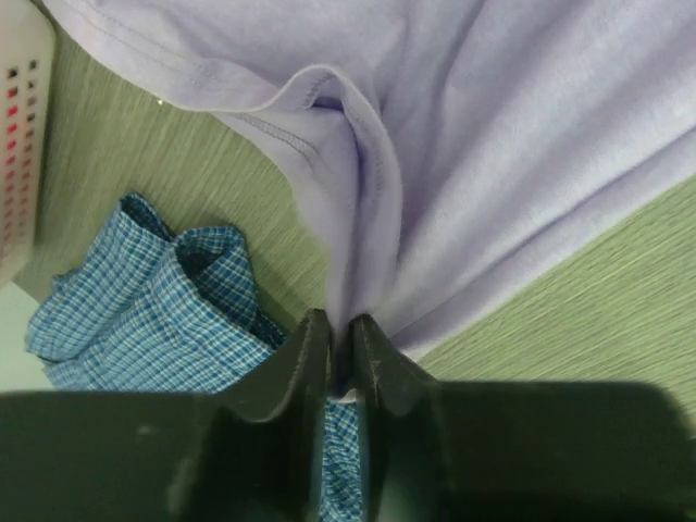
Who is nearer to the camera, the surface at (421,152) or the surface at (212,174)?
The surface at (421,152)
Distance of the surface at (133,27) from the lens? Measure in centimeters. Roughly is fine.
Approx. 18 cm
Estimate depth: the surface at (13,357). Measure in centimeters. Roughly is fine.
Approx. 39 cm
